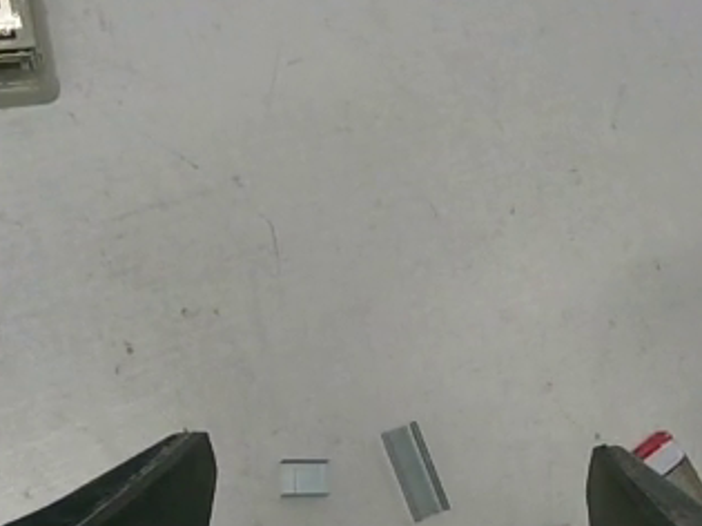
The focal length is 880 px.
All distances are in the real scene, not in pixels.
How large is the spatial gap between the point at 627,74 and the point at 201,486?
335 mm

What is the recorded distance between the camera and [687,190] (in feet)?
1.311

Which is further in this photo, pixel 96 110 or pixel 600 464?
pixel 96 110

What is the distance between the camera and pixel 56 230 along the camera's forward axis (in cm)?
32.5

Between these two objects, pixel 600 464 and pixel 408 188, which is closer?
pixel 600 464

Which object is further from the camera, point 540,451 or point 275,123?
point 275,123

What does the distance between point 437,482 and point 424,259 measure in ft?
0.294

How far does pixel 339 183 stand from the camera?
0.358 metres

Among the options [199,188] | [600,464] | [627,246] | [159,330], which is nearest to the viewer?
[600,464]

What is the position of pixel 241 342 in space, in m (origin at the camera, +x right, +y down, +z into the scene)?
(-0.040, 0.030, 0.326)

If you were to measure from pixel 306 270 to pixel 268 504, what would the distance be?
9.0 centimetres

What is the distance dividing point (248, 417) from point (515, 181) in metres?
0.154

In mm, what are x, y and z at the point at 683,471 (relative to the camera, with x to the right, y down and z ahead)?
(137, 86, 346)

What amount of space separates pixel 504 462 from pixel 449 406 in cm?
3.1

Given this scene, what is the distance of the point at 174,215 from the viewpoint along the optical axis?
1.107 feet

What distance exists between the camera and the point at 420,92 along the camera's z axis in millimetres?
382

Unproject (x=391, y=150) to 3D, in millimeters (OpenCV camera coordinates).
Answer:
(17, -46, 369)

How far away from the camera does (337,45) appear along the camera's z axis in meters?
0.380

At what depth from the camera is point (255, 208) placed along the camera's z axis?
13.62 inches

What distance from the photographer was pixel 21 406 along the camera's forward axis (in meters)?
0.301

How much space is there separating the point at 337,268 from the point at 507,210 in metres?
0.080

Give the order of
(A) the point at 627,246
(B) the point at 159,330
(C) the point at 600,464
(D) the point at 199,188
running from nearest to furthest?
(C) the point at 600,464
(B) the point at 159,330
(D) the point at 199,188
(A) the point at 627,246

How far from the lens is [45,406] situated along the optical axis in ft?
0.993
